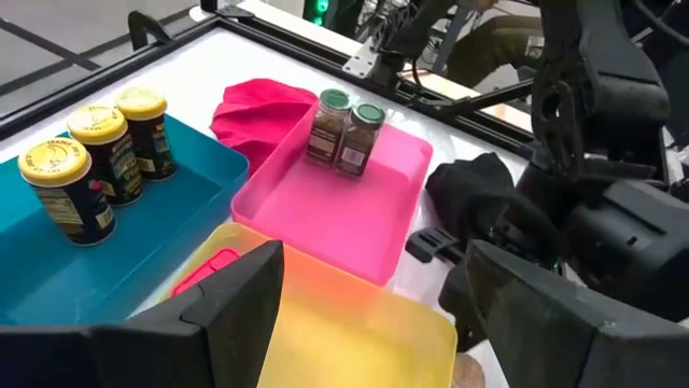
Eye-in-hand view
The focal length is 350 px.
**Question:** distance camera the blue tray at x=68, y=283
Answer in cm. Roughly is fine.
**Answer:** roughly 34 cm

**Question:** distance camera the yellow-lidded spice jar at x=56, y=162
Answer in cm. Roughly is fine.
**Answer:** roughly 30 cm

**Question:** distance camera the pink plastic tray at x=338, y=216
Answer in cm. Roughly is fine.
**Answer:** roughly 47 cm

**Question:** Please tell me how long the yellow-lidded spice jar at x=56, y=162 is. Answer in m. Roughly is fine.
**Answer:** roughly 0.11 m

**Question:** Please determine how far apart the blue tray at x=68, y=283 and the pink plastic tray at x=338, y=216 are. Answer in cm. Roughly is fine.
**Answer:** roughly 30 cm

